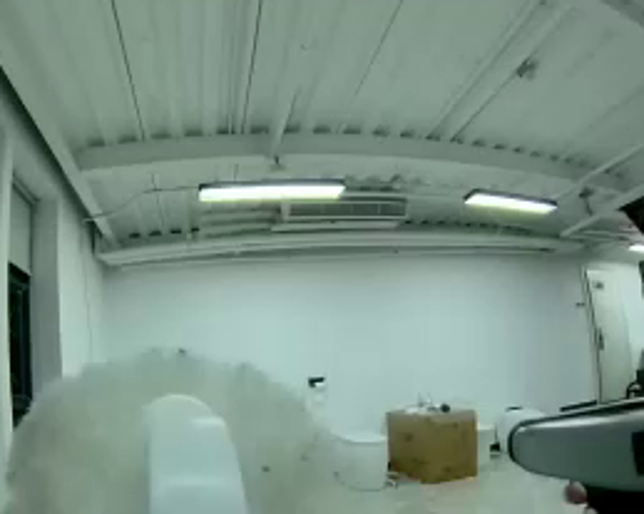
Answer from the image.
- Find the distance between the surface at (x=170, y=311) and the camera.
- 3431 millimeters.
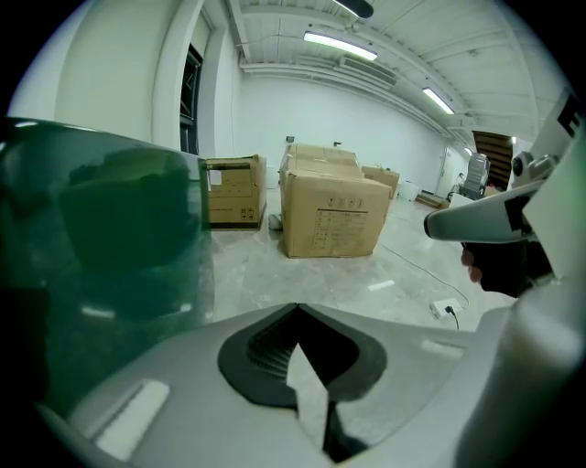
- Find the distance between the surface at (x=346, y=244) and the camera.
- 741 millimeters.
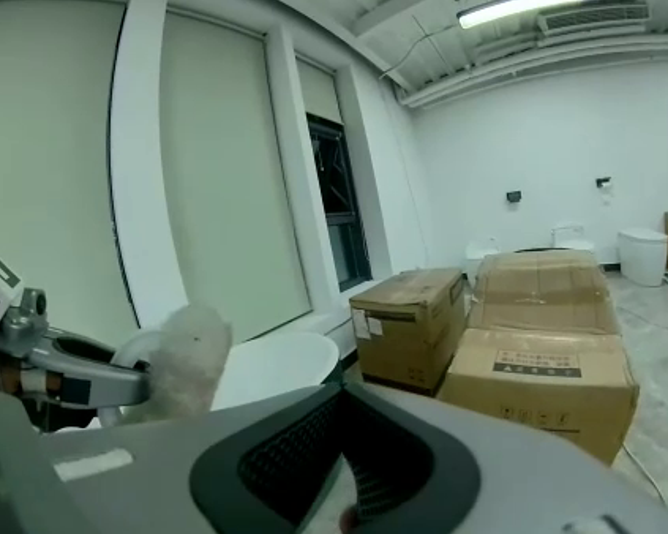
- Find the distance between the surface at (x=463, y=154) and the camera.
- 2453 millimeters.
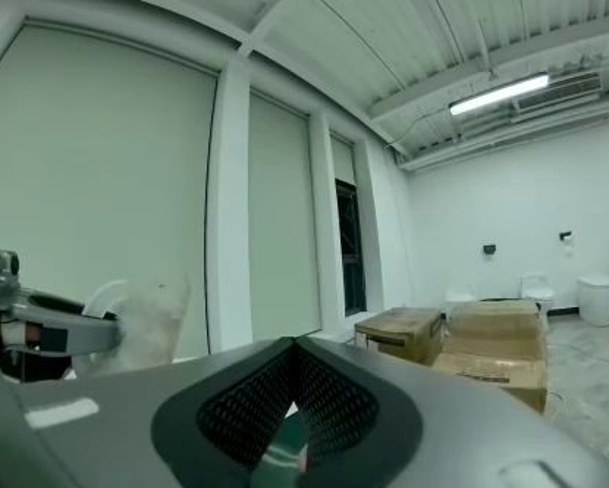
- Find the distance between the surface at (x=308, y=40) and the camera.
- 1424 millimeters.
